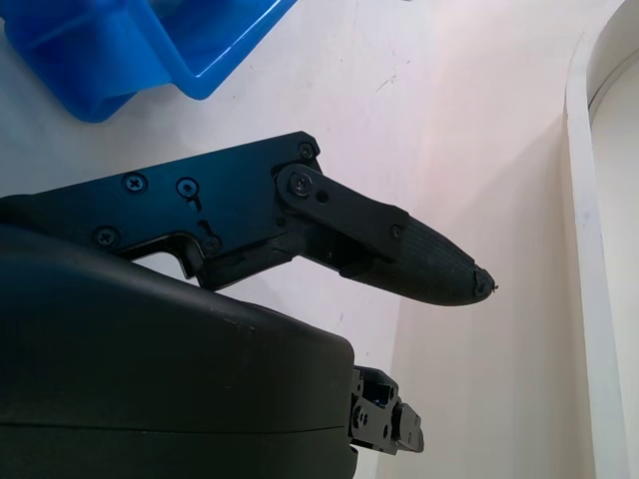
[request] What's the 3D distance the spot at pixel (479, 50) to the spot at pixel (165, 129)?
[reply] About 58.1cm
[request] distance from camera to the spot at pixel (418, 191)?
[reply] About 56.3cm
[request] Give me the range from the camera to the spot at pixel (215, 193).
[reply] About 7.9cm
